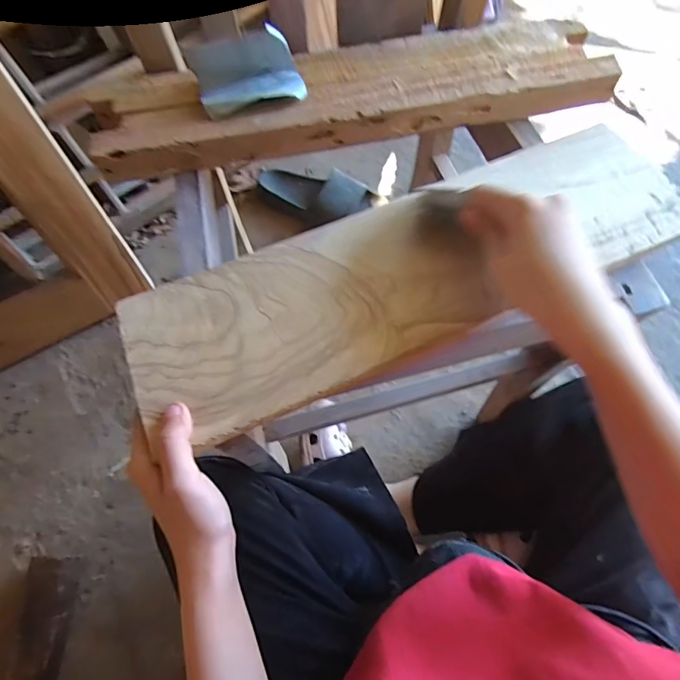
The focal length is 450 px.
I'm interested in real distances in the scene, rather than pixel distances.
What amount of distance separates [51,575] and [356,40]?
0.77 m

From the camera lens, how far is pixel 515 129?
1.415 feet

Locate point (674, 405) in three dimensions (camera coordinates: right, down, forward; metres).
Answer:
(0.212, 0.042, 0.287)

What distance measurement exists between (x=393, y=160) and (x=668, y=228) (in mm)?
721

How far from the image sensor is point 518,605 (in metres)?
0.34

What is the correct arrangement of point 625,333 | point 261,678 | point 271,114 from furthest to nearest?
point 271,114
point 261,678
point 625,333

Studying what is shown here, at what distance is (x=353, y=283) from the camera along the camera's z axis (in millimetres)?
349

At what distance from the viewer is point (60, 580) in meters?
0.63

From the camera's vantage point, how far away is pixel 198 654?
284mm

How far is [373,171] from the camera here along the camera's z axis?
0.99 meters

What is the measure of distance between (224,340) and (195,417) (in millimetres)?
60

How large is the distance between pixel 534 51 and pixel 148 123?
365 millimetres

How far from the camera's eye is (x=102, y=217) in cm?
74.1

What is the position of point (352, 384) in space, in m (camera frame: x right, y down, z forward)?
(0.008, 0.031, 0.318)

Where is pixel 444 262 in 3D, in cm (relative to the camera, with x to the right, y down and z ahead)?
(7.9, -5.9, 34.3)

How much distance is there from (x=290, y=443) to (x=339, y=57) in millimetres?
478

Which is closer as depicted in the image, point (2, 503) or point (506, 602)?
point (506, 602)

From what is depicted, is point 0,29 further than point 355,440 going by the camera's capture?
Yes

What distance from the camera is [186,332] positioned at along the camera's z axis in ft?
1.09

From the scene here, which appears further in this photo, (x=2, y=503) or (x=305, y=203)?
(x=305, y=203)

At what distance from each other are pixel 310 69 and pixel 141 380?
0.32 metres

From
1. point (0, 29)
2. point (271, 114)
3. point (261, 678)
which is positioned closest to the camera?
point (261, 678)

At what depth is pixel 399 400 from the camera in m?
0.50
